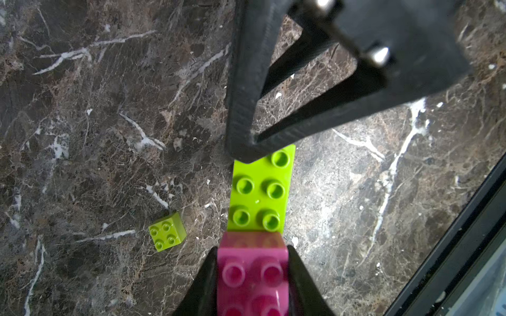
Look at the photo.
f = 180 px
Suppose a depth-based mist overlay is applied to the picture. Which of the lime brick at (167, 232) or the pink brick at (252, 253) would be hidden more by the mist? Answer: the lime brick
Turn the photo upside down with a half-turn. Is the lime brick at (167, 232) then to the left or right of the pink brick at (252, 253)? Answer: right
In a depth image where larger numbers mean farther from the camera, which would have the larger value, the pink brick at (252, 253) or the lime brick at (167, 232)? Answer: the lime brick
When the lime brick at (167, 232) is pulled away from the pink brick at (252, 253), which side of the lime brick at (167, 232) goes first, left or right? Answer: left
